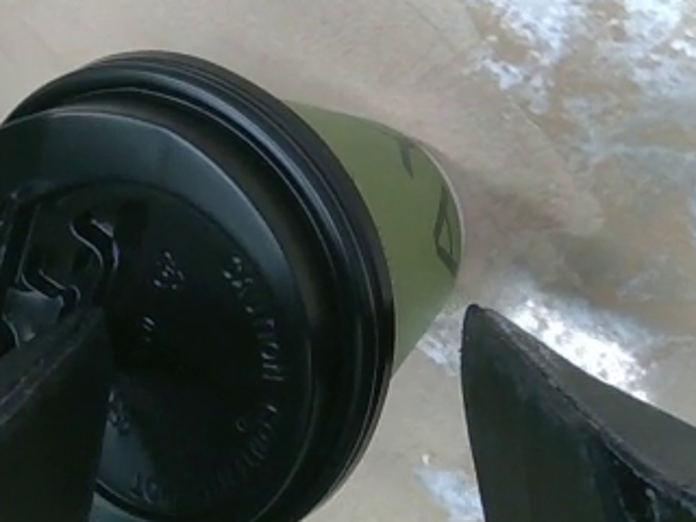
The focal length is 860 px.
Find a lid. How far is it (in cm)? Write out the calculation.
Location: (153, 190)
Edges: (17, 112), (333, 485)
Span in the image = √((333 − 17)² + (485 − 112)²) = 489 px
Actual span ≈ 8.1 cm
Depth = focal length × actual span ÷ span in the image = 860 × 8.1 ÷ 489 = 14.2 cm
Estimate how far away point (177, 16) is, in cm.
26.9
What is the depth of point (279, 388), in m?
0.132
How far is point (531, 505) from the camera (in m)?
0.107
